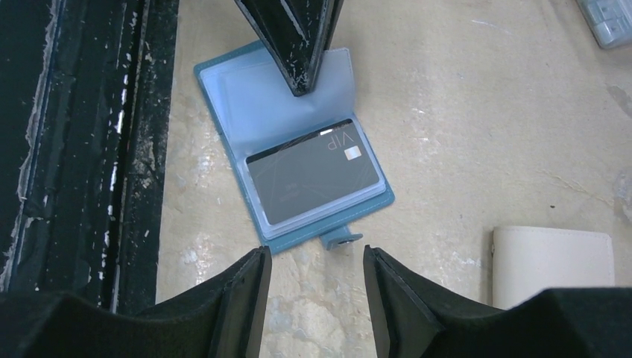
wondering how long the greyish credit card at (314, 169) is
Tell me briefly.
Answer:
Somewhere around 8.6 cm.
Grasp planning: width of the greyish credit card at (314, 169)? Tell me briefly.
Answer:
Looks like 5.4 cm.
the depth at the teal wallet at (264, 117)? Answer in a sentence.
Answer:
It's 24.1 cm away.
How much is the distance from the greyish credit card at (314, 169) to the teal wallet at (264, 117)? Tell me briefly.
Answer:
5.4 cm
